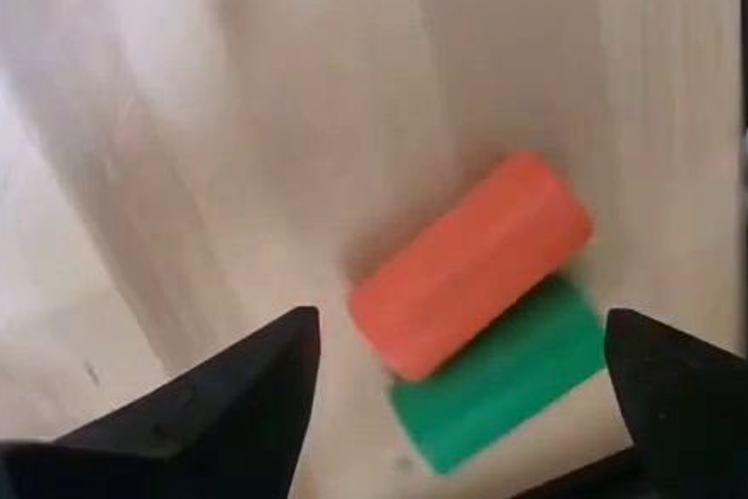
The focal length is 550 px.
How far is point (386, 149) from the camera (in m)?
0.14
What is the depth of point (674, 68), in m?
0.15
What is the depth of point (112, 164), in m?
0.12
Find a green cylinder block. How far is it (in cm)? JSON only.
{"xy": [501, 376], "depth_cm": 14.3}
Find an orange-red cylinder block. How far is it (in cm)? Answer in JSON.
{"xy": [471, 266], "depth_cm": 12.5}
